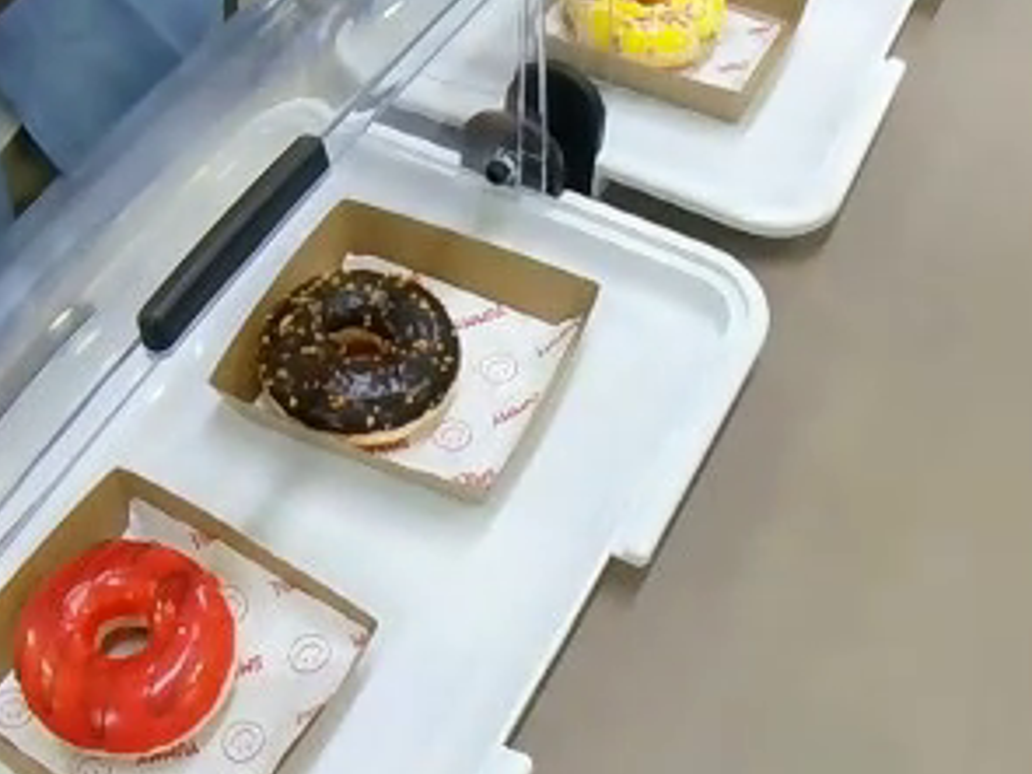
closer to viewer the yellow donut near 641,8 vs the red donut near 127,639: red donut
the chocolate donut near 358,348 z-depth (cm): 57.4
the chocolate donut near 358,348 measured width (cm): 9.2
the yellow donut near 641,8 distance from the red donut near 127,639 (cm): 46.7
